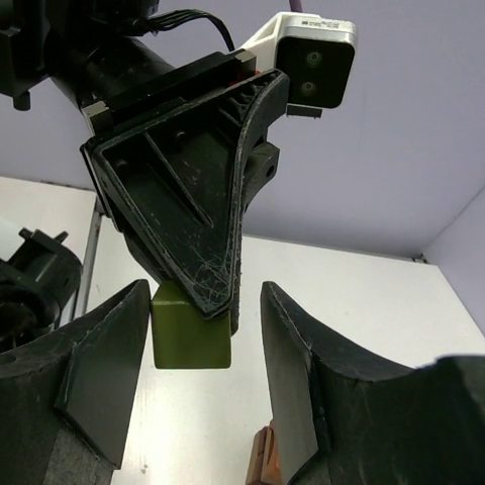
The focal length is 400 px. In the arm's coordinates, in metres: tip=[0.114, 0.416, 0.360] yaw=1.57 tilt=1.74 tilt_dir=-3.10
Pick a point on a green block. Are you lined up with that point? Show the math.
Green block: pixel (188, 341)
Where the gripper would land if lowered straight down: (203, 290)
Offset right in the image: about -0.001 m
Offset up in the image: about -0.010 m
Image right, in the arm's axes = (cos(yaw), sin(yaw)) = (cos(1.57), sin(1.57)) = (0.001, 1.000)
Image up, in the arm's axes = (-sin(yaw), cos(yaw)) = (-1.000, 0.001)
Move = offset right * image right + offset up * image up = -0.001 * (0.001, 1.000) + (-0.010) * (-1.000, 0.001) = (0.010, -0.001) m
Goal = tip + move = (0.114, 0.416) + (0.010, -0.001) = (0.124, 0.415) m
Distance to move = sqrt(0.010^2 + (-0.001)^2) = 0.010 m
Lined up (within 0.02 m)? 0.010 < 0.02, so yes
